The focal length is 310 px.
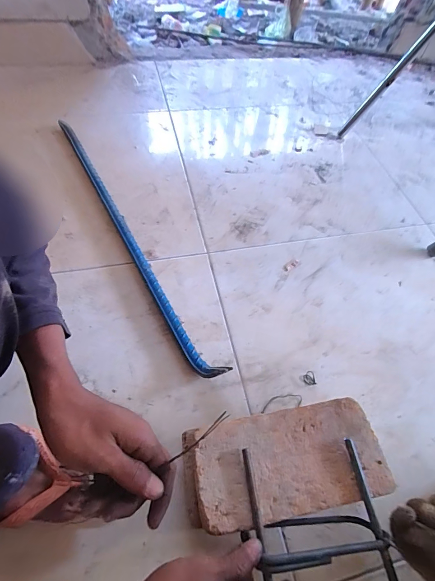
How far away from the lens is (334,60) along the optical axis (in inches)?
41.55

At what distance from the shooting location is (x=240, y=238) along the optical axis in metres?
0.624

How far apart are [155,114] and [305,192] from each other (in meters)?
0.453

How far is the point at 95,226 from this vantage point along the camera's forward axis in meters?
0.613

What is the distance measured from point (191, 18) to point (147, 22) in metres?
0.205

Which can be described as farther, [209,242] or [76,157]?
[76,157]

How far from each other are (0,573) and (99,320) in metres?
0.317

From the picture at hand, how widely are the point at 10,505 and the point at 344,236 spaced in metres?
0.670

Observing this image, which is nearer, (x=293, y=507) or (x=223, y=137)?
(x=293, y=507)

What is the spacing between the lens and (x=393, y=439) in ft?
1.434

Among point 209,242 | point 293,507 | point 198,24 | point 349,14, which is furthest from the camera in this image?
point 349,14

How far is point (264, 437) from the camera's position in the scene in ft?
1.124

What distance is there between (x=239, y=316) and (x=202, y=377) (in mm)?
126

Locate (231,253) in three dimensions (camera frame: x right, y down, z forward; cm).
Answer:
(2.8, -7.3, 60.1)

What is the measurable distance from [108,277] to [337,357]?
416 millimetres

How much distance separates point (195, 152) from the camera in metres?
0.762

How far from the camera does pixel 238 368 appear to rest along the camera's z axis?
48.2cm

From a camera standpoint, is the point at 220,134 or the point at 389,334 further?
the point at 220,134

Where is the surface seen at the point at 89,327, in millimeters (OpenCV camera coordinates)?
(-207, 60, 499)

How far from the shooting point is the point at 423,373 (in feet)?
1.604

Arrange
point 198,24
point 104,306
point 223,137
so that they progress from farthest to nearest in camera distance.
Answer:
point 198,24 → point 223,137 → point 104,306

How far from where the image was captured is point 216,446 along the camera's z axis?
0.334 meters

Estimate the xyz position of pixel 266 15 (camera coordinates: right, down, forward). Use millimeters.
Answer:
(246, -1394, 1564)
